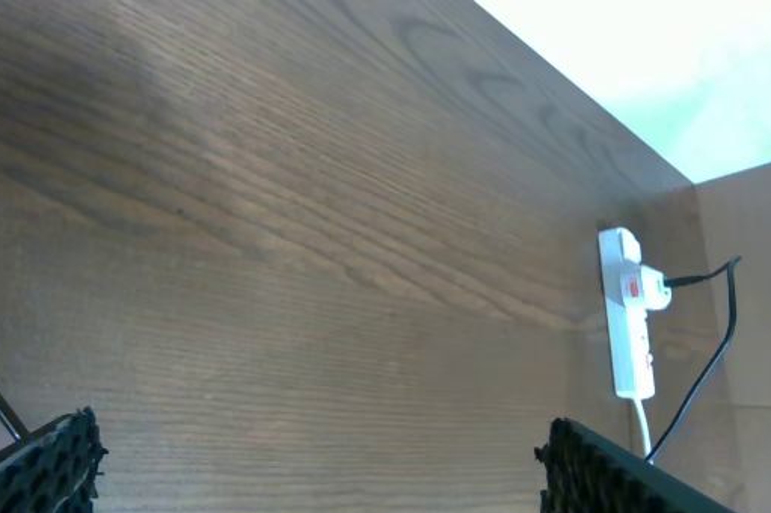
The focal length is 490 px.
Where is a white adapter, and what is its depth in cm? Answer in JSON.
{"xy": [635, 291], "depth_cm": 57.3}
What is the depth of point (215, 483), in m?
0.27
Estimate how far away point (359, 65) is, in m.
0.40
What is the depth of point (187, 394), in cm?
26.6
